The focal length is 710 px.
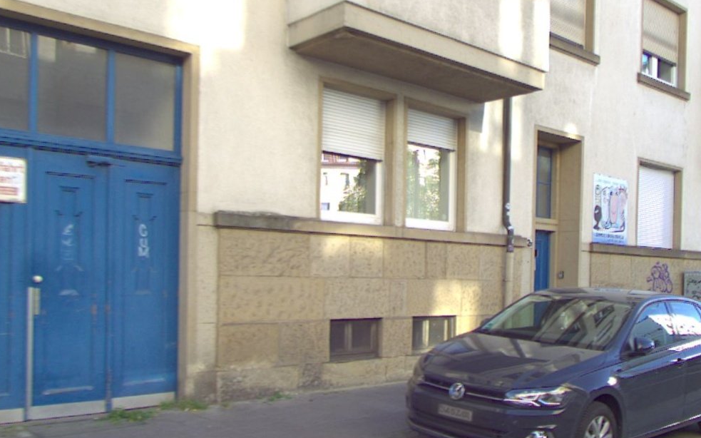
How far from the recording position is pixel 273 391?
8.03m

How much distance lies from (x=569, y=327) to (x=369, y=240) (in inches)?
109

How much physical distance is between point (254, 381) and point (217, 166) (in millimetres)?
2338

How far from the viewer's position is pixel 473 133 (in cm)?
1056

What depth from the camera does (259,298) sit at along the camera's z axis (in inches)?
315

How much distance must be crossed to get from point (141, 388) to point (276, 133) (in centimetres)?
313

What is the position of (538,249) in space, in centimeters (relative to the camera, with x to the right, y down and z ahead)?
(308, 49, 1163)

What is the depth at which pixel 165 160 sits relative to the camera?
7.61m

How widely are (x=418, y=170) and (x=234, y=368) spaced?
4351mm

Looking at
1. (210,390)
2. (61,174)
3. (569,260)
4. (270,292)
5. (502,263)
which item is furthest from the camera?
(569,260)

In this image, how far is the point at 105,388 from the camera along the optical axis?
7.06m

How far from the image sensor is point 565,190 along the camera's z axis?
12678mm

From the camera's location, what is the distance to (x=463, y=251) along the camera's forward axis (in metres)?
10.3

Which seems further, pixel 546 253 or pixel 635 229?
pixel 635 229

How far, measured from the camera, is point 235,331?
775 cm

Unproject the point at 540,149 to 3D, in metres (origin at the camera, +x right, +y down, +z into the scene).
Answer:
(3.33, -1.16, 12.60)

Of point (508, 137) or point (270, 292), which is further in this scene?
point (508, 137)

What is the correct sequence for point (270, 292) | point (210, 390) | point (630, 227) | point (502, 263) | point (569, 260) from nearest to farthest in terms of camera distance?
point (210, 390) < point (270, 292) < point (502, 263) < point (569, 260) < point (630, 227)

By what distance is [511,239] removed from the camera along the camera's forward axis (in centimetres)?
1077

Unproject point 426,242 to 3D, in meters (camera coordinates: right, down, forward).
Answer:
(1.04, 0.33, 9.80)

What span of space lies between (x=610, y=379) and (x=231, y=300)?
407 cm

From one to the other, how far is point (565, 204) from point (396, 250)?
4.60m

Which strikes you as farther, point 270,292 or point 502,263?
point 502,263
